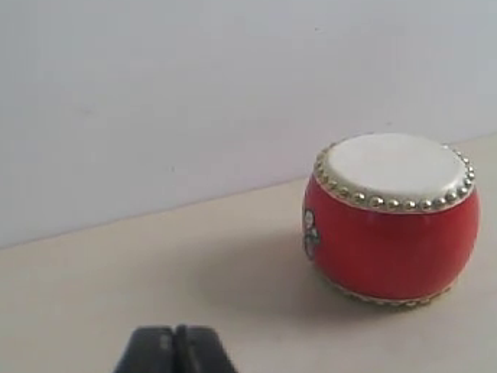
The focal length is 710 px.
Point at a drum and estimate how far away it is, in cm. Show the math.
Location: (389, 210)
Endpoints: (304, 206), (477, 231)
Size in the image = √((477 - 304)² + (231 - 206)²) = 175 px
Physical size ≈ 13.4 cm
Distance = focal length × physical size / size in the image = 710 × 13.4 / 175 = 54.4 cm
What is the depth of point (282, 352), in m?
0.546
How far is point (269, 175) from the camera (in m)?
0.764
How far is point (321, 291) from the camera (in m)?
0.607
